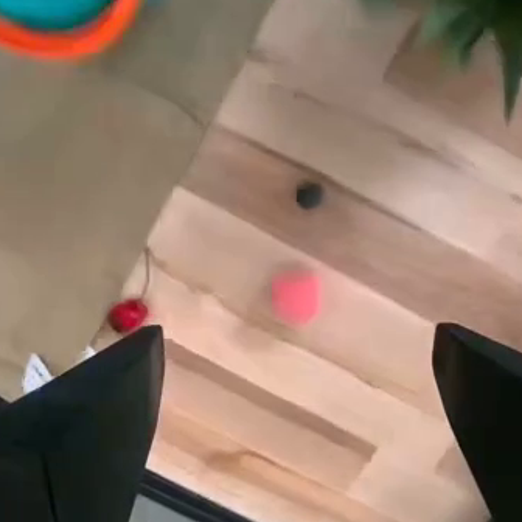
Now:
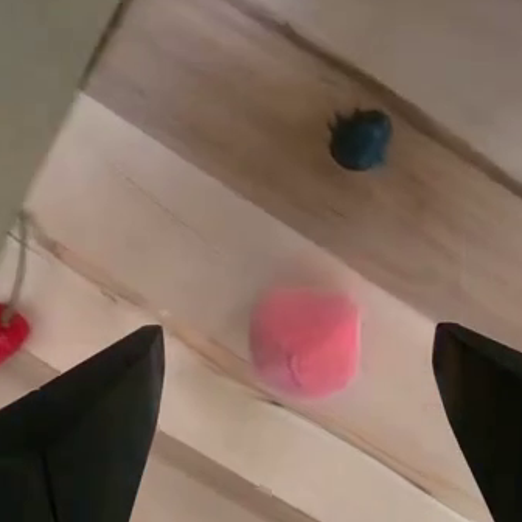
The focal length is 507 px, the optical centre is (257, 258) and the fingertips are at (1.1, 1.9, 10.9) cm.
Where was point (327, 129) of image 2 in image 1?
[294, 193]
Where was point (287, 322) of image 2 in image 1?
[284, 292]
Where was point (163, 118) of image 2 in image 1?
[217, 195]
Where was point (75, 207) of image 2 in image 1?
[173, 243]
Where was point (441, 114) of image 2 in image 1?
[345, 181]
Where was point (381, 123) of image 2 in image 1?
[318, 188]
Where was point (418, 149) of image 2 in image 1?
[337, 198]
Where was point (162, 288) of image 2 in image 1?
[220, 282]
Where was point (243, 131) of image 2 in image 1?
[255, 198]
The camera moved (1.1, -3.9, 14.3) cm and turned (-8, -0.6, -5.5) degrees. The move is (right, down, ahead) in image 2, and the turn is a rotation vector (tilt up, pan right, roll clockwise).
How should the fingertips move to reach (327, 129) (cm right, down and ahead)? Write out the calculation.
In image 1: (294, 193)
Lens distortion: small, but the parallax is too slight for a reliable depth
Depth ≈ 13.0 cm
Right of the camera = (x - centre x) × depth / focal length = (327 - 257) × 13.0 / 507 = 1.8 cm
Down from the camera = (y - centre y) × depth / focal length = (129 - 258) × 13.0 / 507 = -3.3 cm
From the fingertips = (right, down, depth) - fingertips = (1.8, -3.3, 13.0) - (1.1, 1.9, 10.9) = (0.7, -5.2, 2.1) cm
Between the fingers? no
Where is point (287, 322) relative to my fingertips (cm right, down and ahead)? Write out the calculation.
In image 1: (284, 292)
Lens distortion: small
With the camera's turn undone = (284, 292) rotated by (8, 0.6, 5.5) degrees = (289, 224)
Parallax in y = 224 - 322 = -98 px
Pixels from centre = 224 - 258 = -34 px
Depth = (focal length × move down - pixels from centre × move ahead) / parallax = (507 × (-3.9) - (-34) × 14.3) / (-98) = (-1977.3 - (-486.2)) / (-98) = -1491.1 / (-98) = 15.2 cm
Right of the camera = (x - centre x) × depth / focal length = (287 - 257) × 15.2 / 507 = 0.9 cm
Down from the camera = (y - centre y) × depth / focal length = (322 - 258) × 15.2 / 507 = 1.9 cm
From the fingertips = (right, down, depth) - fingertips = (0.9, 1.9, 15.2) - (1.1, 1.9, 10.9) = (-0.2, 0.0, 4.3) cm
Between the fingers? no
